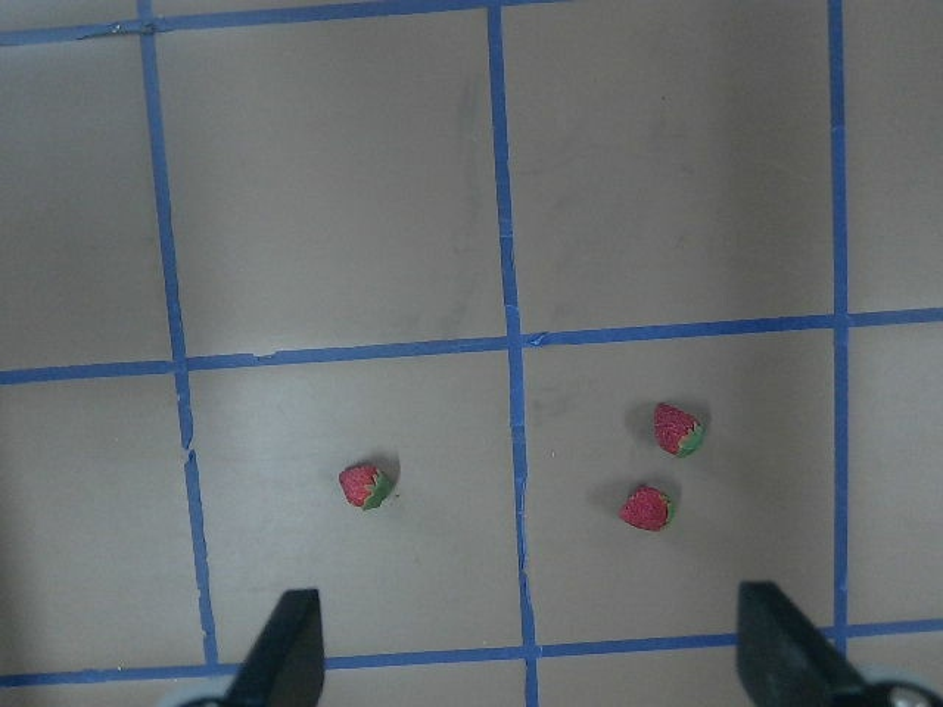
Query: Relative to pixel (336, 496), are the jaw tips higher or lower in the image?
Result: lower
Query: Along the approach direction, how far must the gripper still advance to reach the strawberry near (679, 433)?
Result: 31 cm
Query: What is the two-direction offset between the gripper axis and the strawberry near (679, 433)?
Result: right by 13 cm and down by 3 cm
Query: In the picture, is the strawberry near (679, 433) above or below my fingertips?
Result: above
